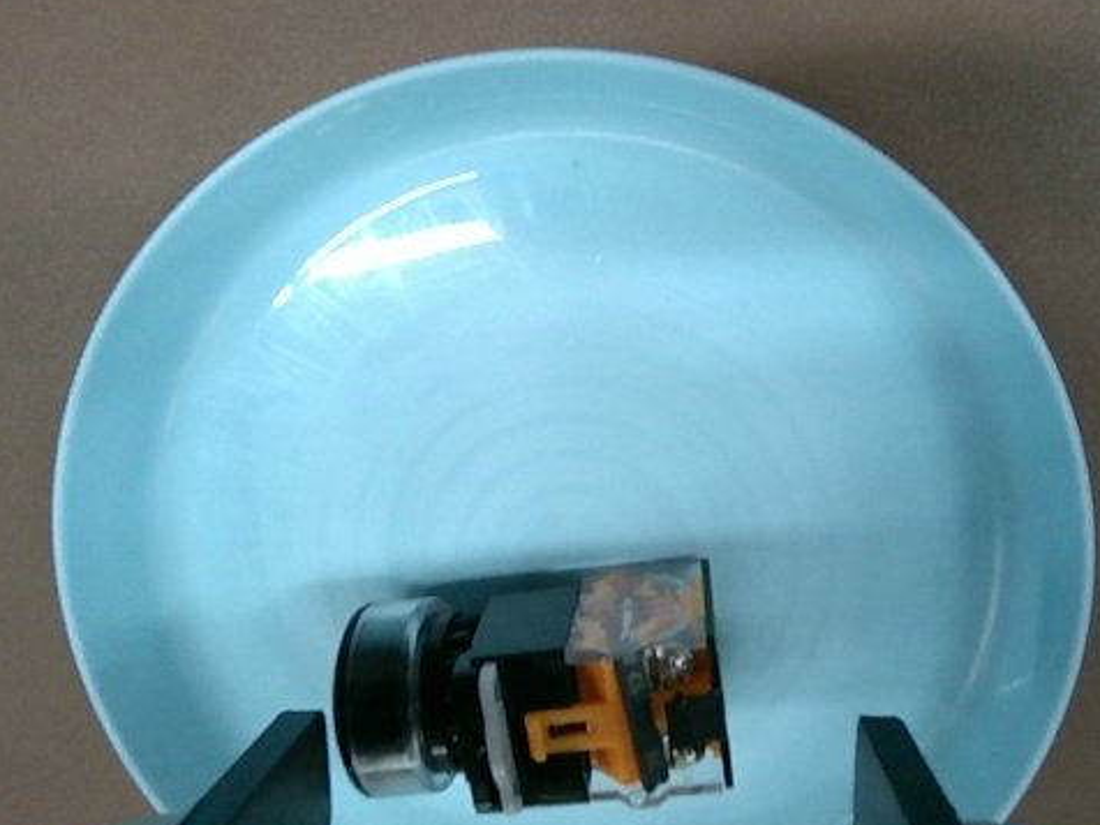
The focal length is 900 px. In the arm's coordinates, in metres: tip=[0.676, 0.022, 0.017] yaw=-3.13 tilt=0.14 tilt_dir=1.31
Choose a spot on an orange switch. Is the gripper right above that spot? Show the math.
Orange switch: pixel (537, 694)
Spot straight below the gripper: (601, 703)
Gap right in the picture ≈ -0.006 m
Gap up in the picture ≈ 0.024 m
Picture right, in the arm's axes = (cos(yaw), sin(yaw)) = (cos(-3.13), sin(-3.13)) = (-1.000, -0.012)
Picture up, in the arm's axes = (-sin(yaw), cos(yaw)) = (0.012, -1.000)
Move = gap right × picture right + gap up × picture up = -0.006 × (-1.000, -0.012) + 0.024 × (0.012, -1.000) = (0.006, -0.024) m
Goal = tip + move = (0.676, 0.022) + (0.006, -0.024) = (0.682, -0.002) m
Length of the move = √(0.006² + (-0.024)²) = 0.025 m
Lined up (within 0.02 m)? 0.025 ≥ 0.02, so no
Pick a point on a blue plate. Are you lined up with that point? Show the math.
Blue plate: pixel (569, 234)
Spot straight below the gripper: (601, 703)
Gap right in the picture ≈ -0.001 m
Gap up in the picture ≈ 0.095 m
Picture right, in the arm's axes = (cos(yaw), sin(yaw)) = (cos(-3.13), sin(-3.13)) = (-1.000, -0.012)
Picture up, in the arm's axes = (-sin(yaw), cos(yaw)) = (0.012, -1.000)
Move = gap right × picture right + gap up × picture up = -0.001 × (-1.000, -0.012) + 0.095 × (0.012, -1.000) = (0.002, -0.095) m
Goal = tip + move = (0.676, 0.022) + (0.002, -0.095) = (0.678, -0.073) m
Length of the move = √(0.002² + (-0.095)²) = 0.095 m
Lined up (within 0.02 m)? 0.095 ≥ 0.02, so no
